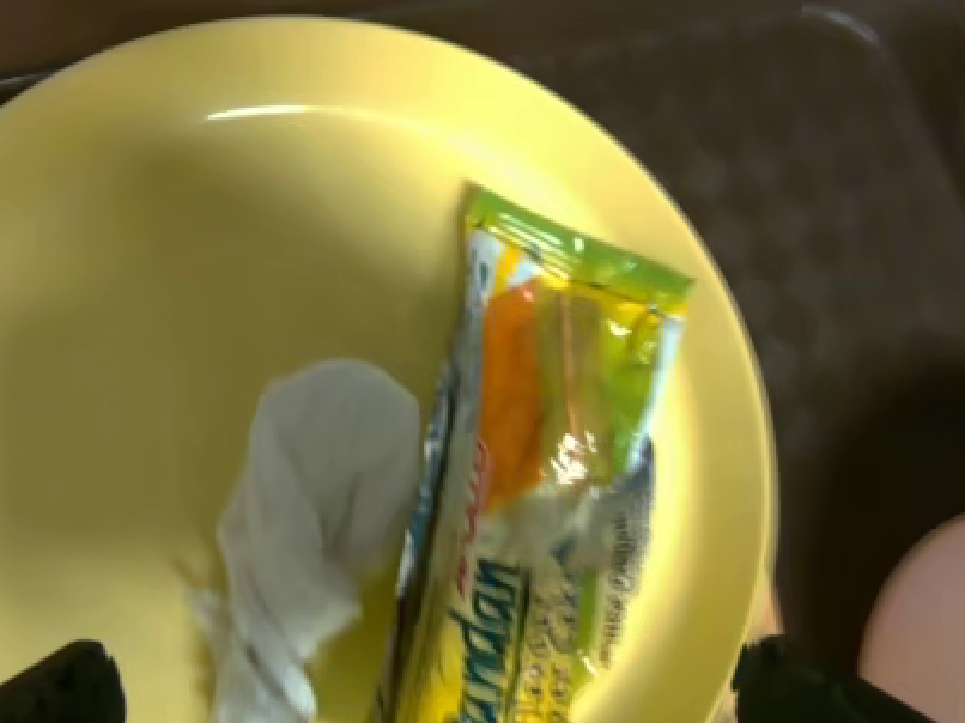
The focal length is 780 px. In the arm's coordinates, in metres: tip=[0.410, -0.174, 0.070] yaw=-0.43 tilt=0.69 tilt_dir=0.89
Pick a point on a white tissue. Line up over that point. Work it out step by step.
White tissue: at (310, 525)
Spot straight below the gripper: (357, 637)
Gap right in the image ≈ -0.011 m
Gap up in the image ≈ 0.020 m
Image right, in the arm's axes = (cos(yaw), sin(yaw)) = (cos(-0.43), sin(-0.43)) = (0.909, -0.417)
Image up, in the arm's axes = (-sin(yaw), cos(yaw)) = (0.417, 0.909)
Move = gap right × image right + gap up × image up = -0.011 × (0.909, -0.417) + 0.020 × (0.417, 0.909) = (-0.002, 0.023) m
Goal = tip + move = (0.410, -0.174) + (-0.002, 0.023) = (0.408, -0.151) m
Length of the move = √((-0.002)² + 0.023²) = 0.023 m
Lined up before moving (within 0.02 m)? 0.023 ≥ 0.02, so no
